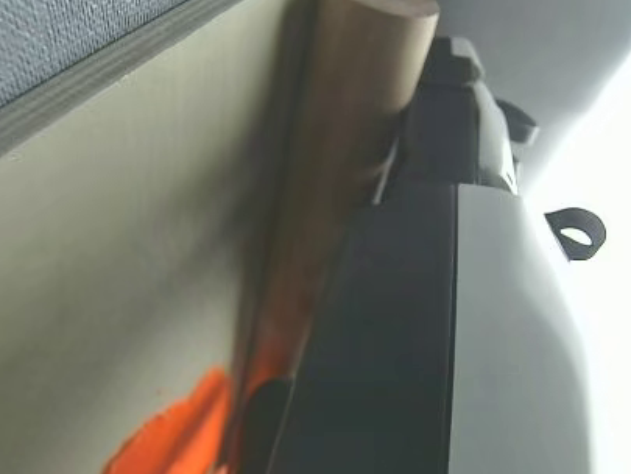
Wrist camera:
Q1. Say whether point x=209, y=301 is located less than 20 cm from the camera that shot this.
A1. Yep

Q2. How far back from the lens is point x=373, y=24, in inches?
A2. Depth: 3.8 in.

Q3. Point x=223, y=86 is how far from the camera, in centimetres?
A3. Around 9.5 cm.

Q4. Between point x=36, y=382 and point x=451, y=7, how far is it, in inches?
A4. I'd say 9.0 in.

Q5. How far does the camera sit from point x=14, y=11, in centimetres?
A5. Roughly 5.8 cm from the viewpoint.

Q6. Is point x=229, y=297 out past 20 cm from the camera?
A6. Nope

